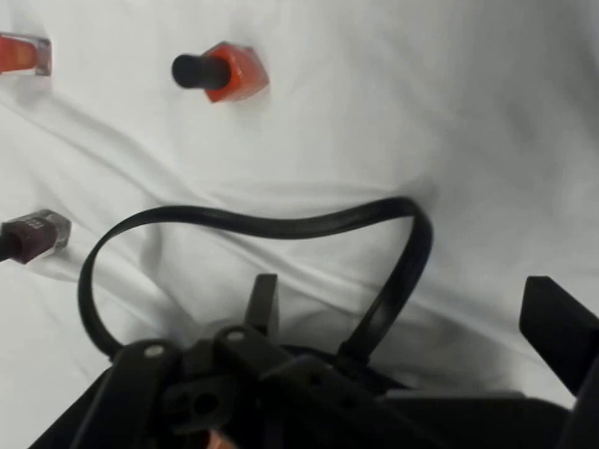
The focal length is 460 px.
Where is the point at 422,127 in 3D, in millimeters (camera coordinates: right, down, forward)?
(78, -62, 288)

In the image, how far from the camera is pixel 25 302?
1.390 ft

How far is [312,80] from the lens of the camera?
0.982ft

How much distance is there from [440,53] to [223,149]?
6.24 inches

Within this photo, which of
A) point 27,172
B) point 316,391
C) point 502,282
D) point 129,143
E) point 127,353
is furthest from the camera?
point 27,172

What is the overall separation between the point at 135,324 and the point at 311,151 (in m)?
0.22

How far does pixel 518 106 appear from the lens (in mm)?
269

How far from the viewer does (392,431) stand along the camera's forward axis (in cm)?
7.4

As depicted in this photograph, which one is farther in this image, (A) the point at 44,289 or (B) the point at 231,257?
(A) the point at 44,289

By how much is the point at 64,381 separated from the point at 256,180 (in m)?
0.28

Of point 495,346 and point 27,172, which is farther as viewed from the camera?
point 27,172

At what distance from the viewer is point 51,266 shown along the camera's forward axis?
1.320ft

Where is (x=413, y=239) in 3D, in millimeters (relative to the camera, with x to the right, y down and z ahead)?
(65, 9, 260)

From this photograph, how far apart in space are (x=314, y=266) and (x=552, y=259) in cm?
15.9

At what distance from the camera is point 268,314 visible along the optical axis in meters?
0.13

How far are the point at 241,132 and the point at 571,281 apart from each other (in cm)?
24.0

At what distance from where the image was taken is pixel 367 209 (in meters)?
0.31

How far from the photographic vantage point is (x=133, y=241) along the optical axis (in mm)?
371

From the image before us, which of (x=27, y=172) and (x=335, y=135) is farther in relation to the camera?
(x=27, y=172)

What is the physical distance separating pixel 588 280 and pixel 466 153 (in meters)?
0.11

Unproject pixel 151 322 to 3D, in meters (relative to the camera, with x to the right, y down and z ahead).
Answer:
(-0.123, 0.082, 0.387)

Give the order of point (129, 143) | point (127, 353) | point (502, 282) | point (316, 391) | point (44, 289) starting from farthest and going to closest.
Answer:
point (44, 289) → point (129, 143) → point (502, 282) → point (127, 353) → point (316, 391)

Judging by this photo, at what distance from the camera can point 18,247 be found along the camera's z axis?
351mm
